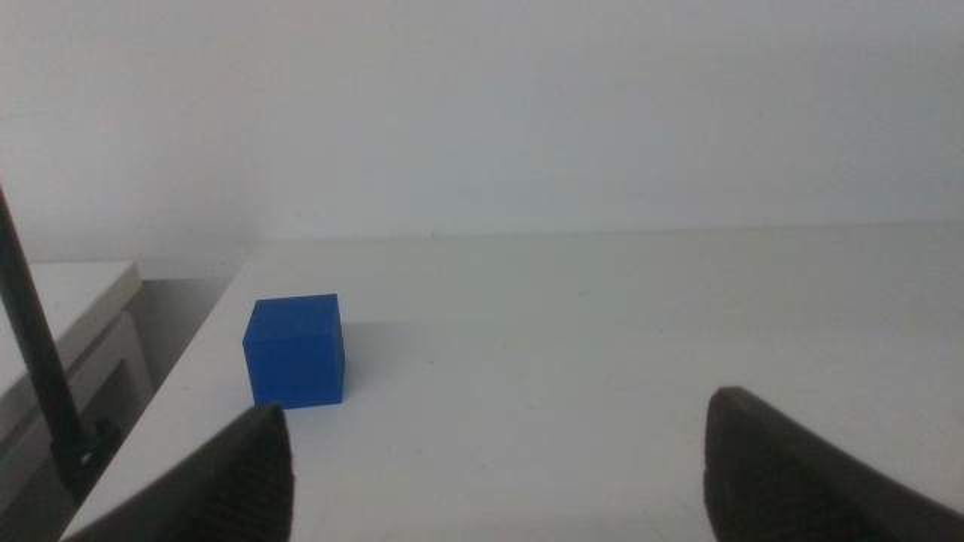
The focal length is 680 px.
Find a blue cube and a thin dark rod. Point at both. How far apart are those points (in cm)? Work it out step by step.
Blue cube: at (295, 351), depth ≈ 40.1 cm
Thin dark rod: at (36, 362), depth ≈ 42.6 cm
Offset across the image ≈ 16.9 cm
Depth offset = 42.6 - 40.1 = 2.5 cm
Total distance = √(offset across the image² + depth offset²) = √(16.9² + 2.5²) = 17.1 cm
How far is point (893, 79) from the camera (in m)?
0.59
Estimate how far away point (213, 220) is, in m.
0.65
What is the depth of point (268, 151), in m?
0.62
